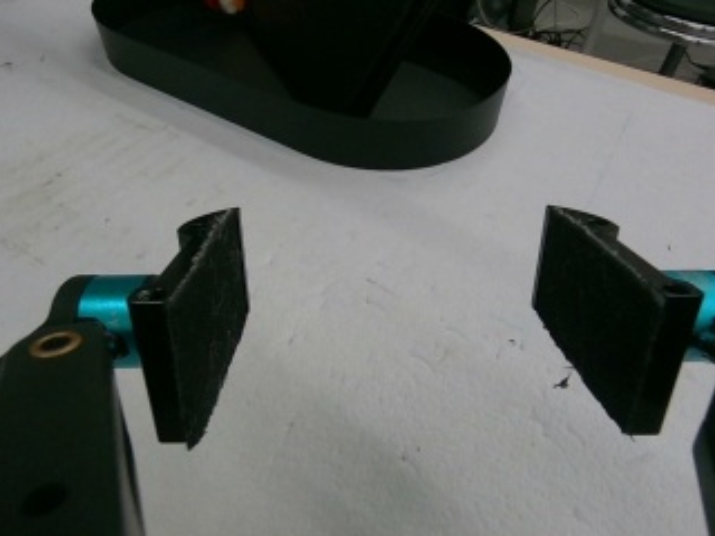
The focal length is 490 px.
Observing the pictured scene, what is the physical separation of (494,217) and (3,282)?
21.6cm

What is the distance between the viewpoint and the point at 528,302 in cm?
19.9

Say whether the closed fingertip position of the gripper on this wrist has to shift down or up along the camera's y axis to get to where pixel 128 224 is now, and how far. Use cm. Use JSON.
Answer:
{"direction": "up", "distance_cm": 2.6}

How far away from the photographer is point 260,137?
10.79 inches

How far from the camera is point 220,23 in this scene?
0.383 metres

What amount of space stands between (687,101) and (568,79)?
77 mm

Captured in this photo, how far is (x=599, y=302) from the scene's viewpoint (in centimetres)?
8.8

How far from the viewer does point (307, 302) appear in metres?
0.194

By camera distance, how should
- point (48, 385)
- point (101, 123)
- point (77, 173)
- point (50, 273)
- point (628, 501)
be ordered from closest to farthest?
point (48, 385)
point (628, 501)
point (50, 273)
point (77, 173)
point (101, 123)

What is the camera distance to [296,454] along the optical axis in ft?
0.499

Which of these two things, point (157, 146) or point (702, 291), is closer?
point (702, 291)

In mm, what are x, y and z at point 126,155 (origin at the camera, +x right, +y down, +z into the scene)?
(-124, -60, 258)

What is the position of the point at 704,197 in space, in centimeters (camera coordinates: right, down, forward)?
(18.1, -3.7, 25.3)

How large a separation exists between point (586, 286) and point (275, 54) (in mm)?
300

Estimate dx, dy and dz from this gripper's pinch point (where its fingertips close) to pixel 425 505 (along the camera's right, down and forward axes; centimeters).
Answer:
(1.2, 6.4, 3.1)

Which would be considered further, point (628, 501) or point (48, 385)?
point (628, 501)

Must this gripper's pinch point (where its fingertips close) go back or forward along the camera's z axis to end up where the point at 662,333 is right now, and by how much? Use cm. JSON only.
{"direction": "back", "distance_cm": 3.8}

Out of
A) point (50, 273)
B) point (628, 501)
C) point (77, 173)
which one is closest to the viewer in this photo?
point (628, 501)

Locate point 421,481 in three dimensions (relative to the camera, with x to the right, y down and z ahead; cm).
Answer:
(1.9, 6.5, 14.8)

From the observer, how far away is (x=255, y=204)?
234 millimetres

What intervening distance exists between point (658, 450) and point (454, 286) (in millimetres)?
89

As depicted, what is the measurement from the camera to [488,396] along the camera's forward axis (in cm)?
16.9

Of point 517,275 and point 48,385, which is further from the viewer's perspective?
point 517,275

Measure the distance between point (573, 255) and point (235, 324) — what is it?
7.2 centimetres

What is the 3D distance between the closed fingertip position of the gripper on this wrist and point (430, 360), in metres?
0.073

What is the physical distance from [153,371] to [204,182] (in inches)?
7.21

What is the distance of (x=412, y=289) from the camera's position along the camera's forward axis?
20.1 cm
